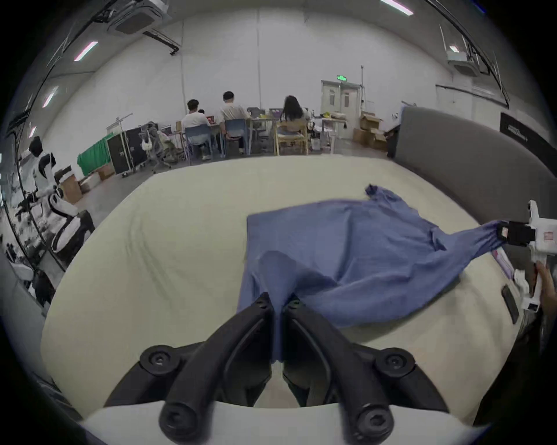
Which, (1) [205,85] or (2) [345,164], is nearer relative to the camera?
(2) [345,164]

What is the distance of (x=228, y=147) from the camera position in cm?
302.2

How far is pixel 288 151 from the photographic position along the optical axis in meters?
3.38

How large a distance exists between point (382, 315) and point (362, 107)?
697.6 cm

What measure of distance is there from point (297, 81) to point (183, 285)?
616.0cm

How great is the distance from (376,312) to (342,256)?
0.540 feet

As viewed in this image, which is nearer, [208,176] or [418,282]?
[418,282]

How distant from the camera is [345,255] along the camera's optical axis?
33.6cm

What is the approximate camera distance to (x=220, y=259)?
0.37m

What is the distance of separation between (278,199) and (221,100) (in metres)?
5.68

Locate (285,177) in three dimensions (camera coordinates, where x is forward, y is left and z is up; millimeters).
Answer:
(758, -30, 216)

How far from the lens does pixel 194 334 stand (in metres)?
0.23

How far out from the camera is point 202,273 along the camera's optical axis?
335 mm

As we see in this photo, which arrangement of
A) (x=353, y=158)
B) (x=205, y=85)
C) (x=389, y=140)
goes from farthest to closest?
(x=205, y=85), (x=389, y=140), (x=353, y=158)

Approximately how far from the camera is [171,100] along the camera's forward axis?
382.1 centimetres

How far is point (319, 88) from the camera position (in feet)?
13.95

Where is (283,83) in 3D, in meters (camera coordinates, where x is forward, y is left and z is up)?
(4.087, -0.157, 4.567)

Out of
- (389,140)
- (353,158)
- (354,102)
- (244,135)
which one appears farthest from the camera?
(354,102)

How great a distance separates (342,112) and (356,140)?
1.20m

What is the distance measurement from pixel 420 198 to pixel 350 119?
616.7 cm

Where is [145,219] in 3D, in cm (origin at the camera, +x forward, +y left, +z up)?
(52.5, 53.9, 1.6)

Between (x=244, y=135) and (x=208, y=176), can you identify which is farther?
(x=244, y=135)

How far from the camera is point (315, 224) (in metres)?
0.43
